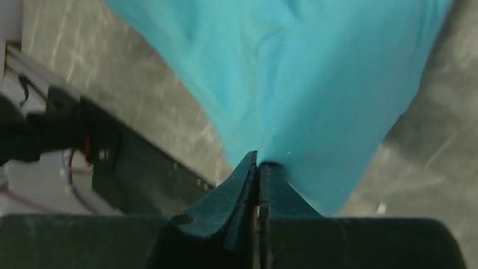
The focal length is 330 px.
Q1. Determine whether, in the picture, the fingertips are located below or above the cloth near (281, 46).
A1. below

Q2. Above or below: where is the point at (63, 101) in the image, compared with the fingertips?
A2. above

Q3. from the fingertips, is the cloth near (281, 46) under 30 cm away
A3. yes

